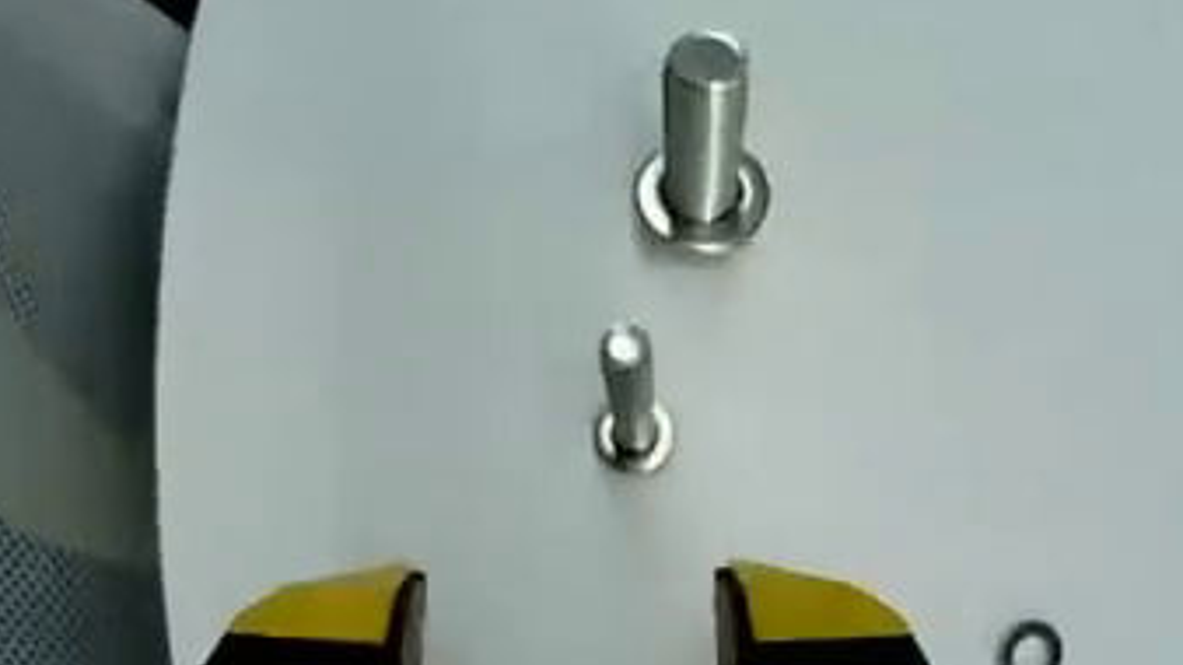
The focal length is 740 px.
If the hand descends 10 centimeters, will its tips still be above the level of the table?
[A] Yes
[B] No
B
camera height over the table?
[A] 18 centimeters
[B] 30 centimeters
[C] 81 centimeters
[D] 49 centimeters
A
